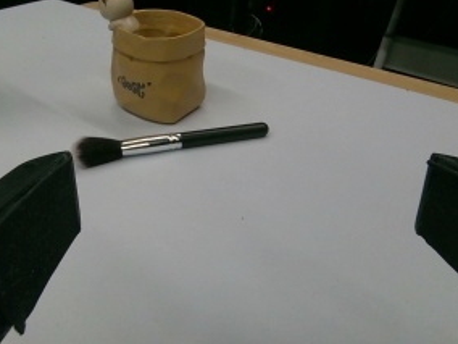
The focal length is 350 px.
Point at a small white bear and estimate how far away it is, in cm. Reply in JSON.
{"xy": [115, 0], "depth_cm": 26.5}
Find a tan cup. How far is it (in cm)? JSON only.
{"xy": [157, 57], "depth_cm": 26.7}
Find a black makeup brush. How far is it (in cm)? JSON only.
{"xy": [99, 151], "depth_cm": 25.1}
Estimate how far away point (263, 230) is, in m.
0.213
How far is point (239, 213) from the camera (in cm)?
22.4
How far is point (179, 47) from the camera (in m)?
0.267
